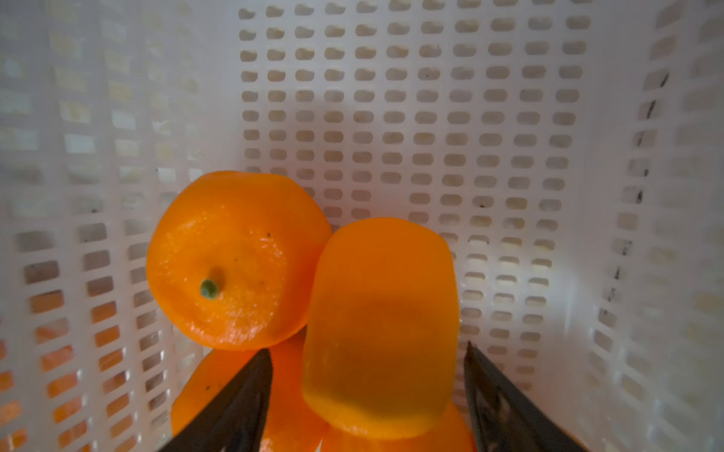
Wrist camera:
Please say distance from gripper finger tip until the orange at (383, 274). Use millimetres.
I estimate 38 millimetres.

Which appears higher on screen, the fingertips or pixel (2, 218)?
In the frame, pixel (2, 218) appears higher than the fingertips.

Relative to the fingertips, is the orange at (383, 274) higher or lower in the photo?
In the photo, the orange at (383, 274) appears higher than the fingertips.

